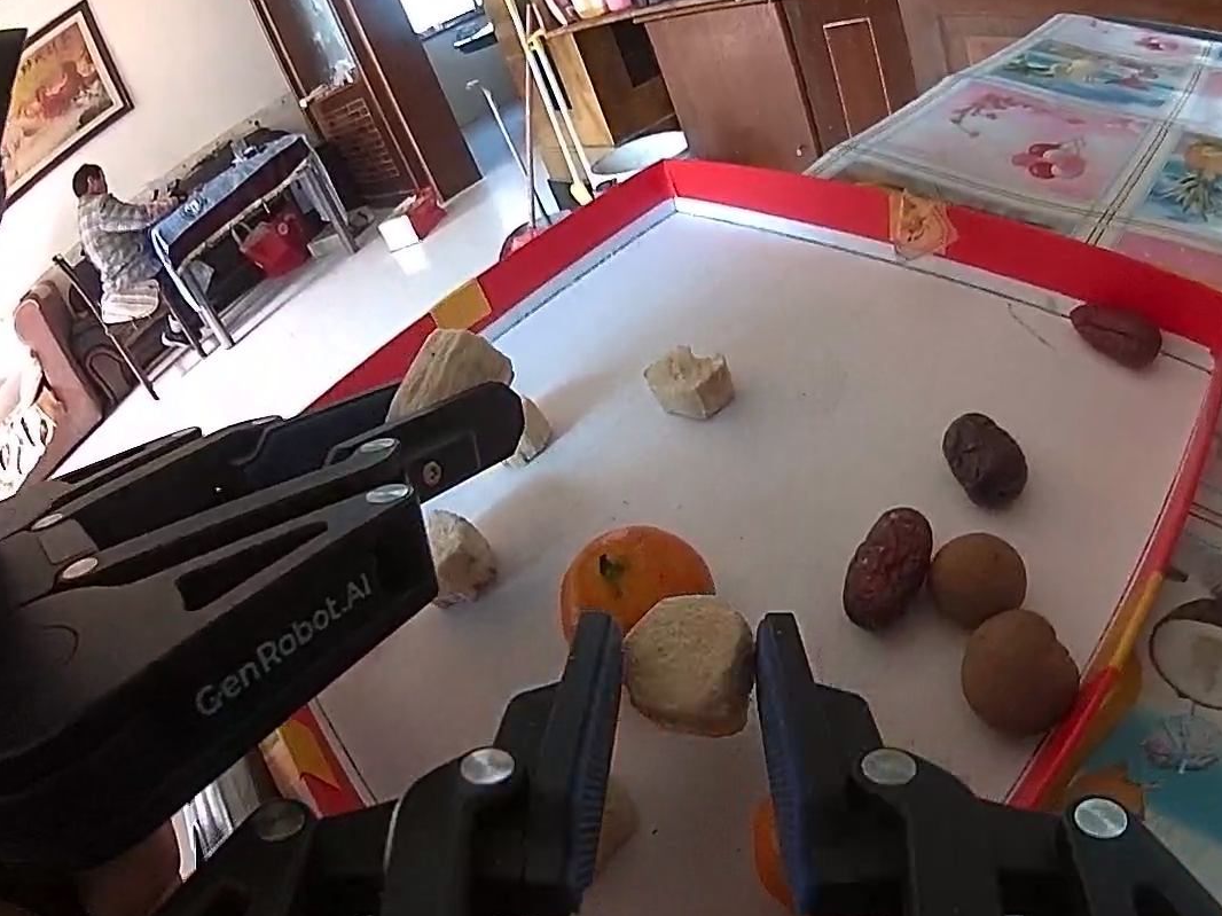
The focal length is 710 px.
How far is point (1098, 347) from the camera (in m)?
0.196
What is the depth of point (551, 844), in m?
0.069
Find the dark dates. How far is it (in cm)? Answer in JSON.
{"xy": [887, 570], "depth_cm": 14.8}
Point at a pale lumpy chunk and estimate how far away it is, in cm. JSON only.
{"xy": [690, 667], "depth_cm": 11.4}
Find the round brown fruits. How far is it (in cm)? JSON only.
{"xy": [979, 581], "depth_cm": 13.9}
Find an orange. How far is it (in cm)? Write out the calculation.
Location: (633, 581)
Edge pixels: (558, 609), (693, 545)
Span in the image = √((693 − 558)² + (609 − 545)²) = 149 px
Actual span ≈ 3.3 cm
Distance from the camera = focal length × actual span / span in the image = 710 × 3.3 / 149 = 15.7 cm
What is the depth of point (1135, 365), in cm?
18.8
